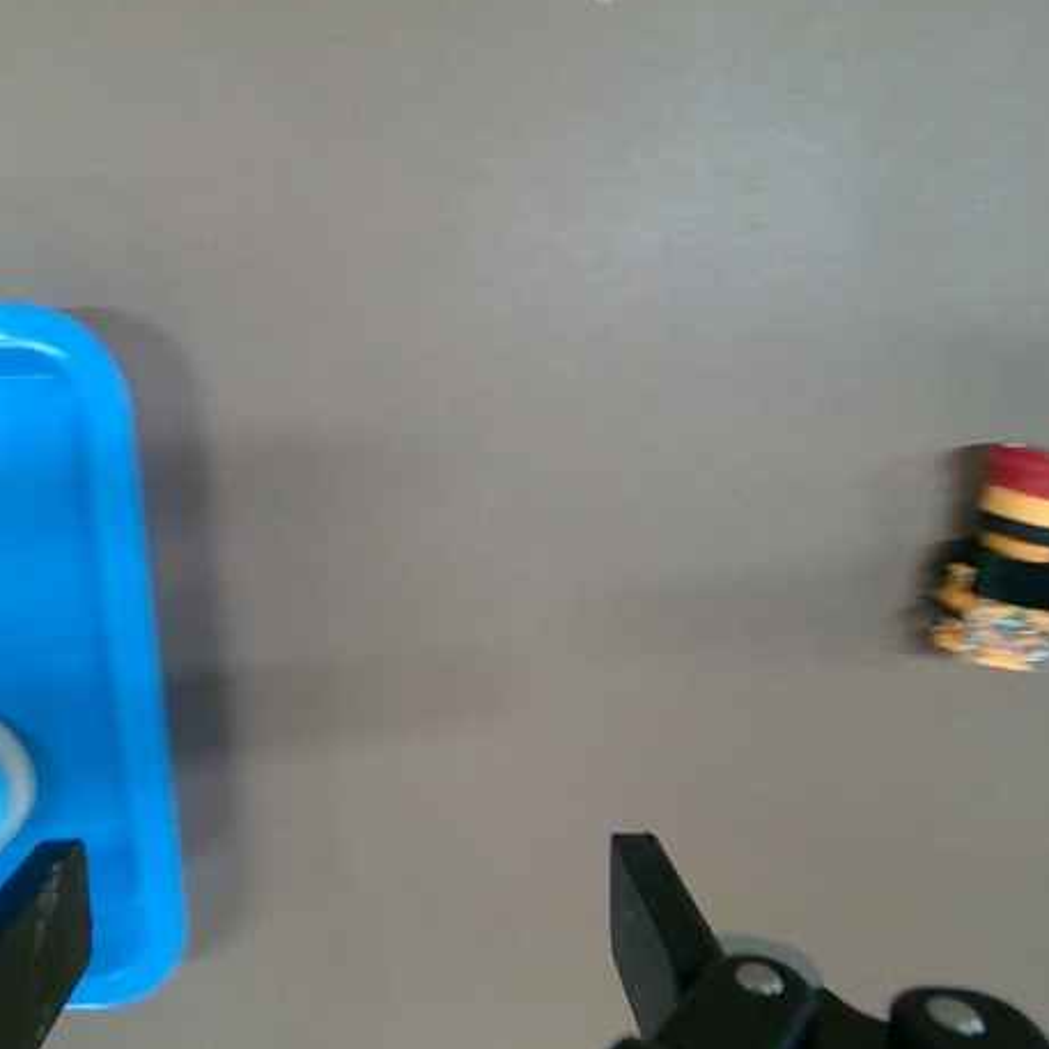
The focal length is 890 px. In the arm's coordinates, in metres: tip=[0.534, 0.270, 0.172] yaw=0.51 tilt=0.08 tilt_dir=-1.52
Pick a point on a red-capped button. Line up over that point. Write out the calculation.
Red-capped button: at (1020, 556)
Where the gripper would land: (389, 601)
Gap right in the image ≈ 0.221 m
Gap up in the image ≈ 0.020 m
Image right, in the arm's axes = (cos(yaw), sin(yaw)) = (cos(0.51), sin(0.51)) = (0.873, 0.488)
Image up, in the arm's axes = (-sin(yaw), cos(yaw)) = (-0.488, 0.873)
Move = gap right · image right + gap up · image up = 0.221 · (0.873, 0.488) + 0.020 · (-0.488, 0.873) = (0.183, 0.125) m
Target = tip + move = (0.534, 0.270) + (0.183, 0.125) = (0.717, 0.395) m
Distance to move = √(0.183² + 0.125²) = 0.222 m
Lined up before the move (within 0.02 m)? 0.222 ≥ 0.02, so no
